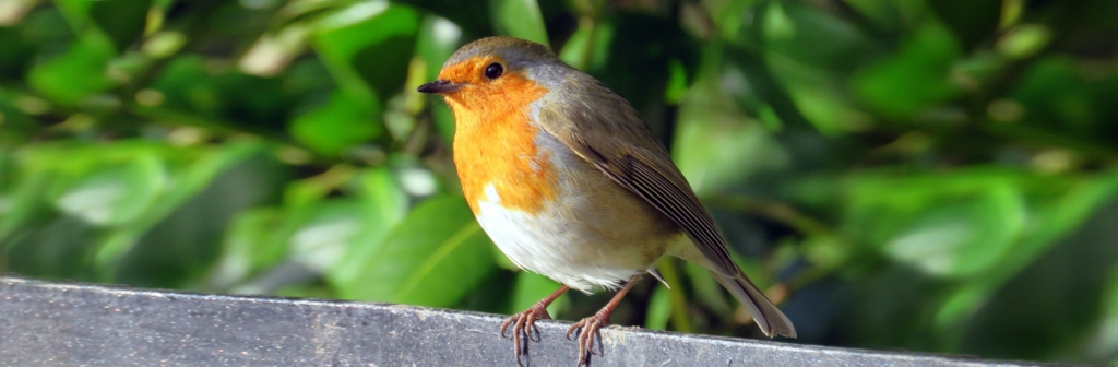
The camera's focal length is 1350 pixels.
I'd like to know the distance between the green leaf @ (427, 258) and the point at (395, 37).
around 9.0 cm

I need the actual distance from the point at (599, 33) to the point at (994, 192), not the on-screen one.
around 14.6 cm

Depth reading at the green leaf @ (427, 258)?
around 46.4 cm

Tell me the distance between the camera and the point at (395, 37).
around 50.3 cm

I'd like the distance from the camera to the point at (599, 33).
around 48.2 cm

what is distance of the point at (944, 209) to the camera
around 46.9 cm

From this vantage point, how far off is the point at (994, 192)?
around 45.8 cm

